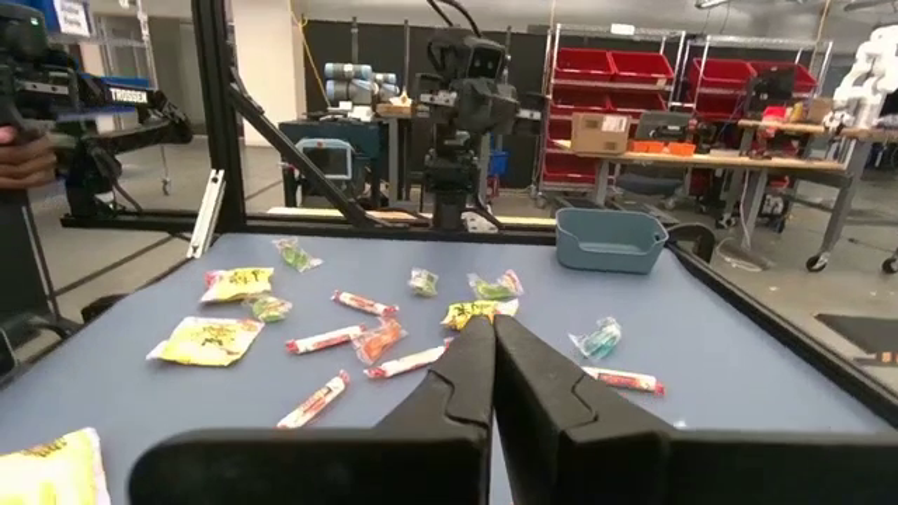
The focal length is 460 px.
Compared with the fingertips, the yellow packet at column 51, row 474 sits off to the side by 9.7 inches to the left.
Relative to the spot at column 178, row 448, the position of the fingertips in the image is higher.
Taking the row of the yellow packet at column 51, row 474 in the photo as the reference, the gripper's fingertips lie above it.
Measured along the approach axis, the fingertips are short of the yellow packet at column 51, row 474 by 4.2 inches.
